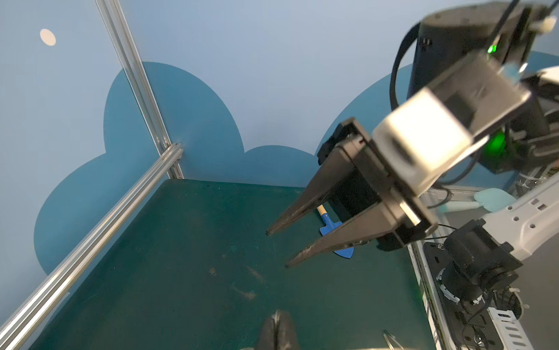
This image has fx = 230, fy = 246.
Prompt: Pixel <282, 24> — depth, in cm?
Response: 51.4

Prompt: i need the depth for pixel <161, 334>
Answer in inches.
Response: 15.7

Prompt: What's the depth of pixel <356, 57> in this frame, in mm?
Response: 530

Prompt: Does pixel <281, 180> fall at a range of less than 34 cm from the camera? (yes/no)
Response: no

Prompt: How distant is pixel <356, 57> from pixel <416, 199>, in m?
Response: 0.453

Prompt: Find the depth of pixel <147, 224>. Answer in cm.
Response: 60.5

